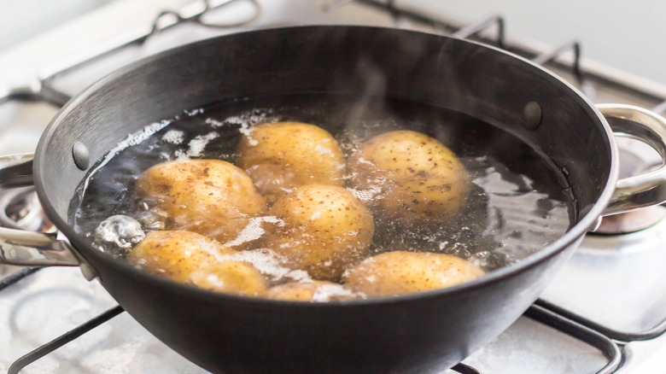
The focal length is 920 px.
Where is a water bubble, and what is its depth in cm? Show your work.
Position in the image: (118, 232)
Edges: (92, 236), (143, 230)
Apparent span = √((143 - 92)² + (236 - 230)²) = 51 px
Physical span ≈ 2.7 cm
Depth = focal length · physical span / apparent span = 920 · 2.7 / 51 = 48.7 cm
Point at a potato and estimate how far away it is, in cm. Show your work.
Position in the image: (409, 273)
Edges: (344, 278), (479, 268)
Apparent span = √((479 - 344)² + (278 - 268)²) = 135 px
Physical span ≈ 6.4 cm
Depth = focal length · physical span / apparent span = 920 · 6.4 / 135 = 43.6 cm
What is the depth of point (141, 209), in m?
0.50
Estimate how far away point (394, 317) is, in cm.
36.8
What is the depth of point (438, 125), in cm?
57.5
